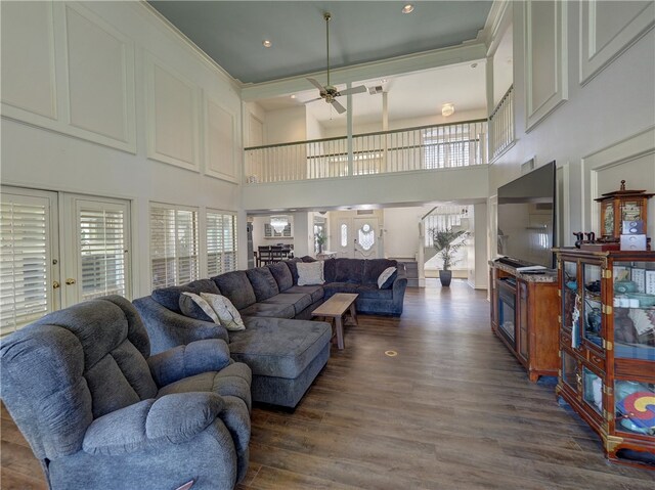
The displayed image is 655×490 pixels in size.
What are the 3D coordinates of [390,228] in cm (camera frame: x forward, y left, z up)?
(1078, -240, 63)

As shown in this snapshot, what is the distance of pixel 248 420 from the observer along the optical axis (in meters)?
1.50

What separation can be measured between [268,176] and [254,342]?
198 inches

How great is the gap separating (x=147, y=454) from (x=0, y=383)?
66 cm

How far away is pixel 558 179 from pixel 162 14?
5.93m

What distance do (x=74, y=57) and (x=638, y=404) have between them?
6.02 m

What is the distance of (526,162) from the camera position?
359 cm

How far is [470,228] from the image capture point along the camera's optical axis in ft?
29.0

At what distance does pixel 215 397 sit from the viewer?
54.1 inches

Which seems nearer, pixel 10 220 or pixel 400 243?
pixel 10 220

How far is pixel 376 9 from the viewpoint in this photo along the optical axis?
4.43 meters

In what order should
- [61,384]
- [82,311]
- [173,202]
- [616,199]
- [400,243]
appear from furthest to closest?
[400,243] > [173,202] > [616,199] > [82,311] > [61,384]

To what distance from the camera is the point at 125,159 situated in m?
3.95

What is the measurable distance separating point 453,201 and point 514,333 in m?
3.22

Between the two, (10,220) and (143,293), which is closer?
(10,220)

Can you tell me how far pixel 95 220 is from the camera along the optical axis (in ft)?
11.8

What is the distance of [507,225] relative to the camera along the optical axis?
3852 millimetres

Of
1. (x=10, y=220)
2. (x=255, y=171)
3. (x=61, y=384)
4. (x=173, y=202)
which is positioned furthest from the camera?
(x=255, y=171)

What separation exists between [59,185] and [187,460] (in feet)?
11.2

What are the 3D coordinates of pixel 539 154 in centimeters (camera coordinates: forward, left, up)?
(324, -243, 103)

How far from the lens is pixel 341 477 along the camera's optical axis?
169cm

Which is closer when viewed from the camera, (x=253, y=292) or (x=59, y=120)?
(x=59, y=120)

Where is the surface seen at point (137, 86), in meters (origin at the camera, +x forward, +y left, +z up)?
(4.12, 2.77, 2.32)
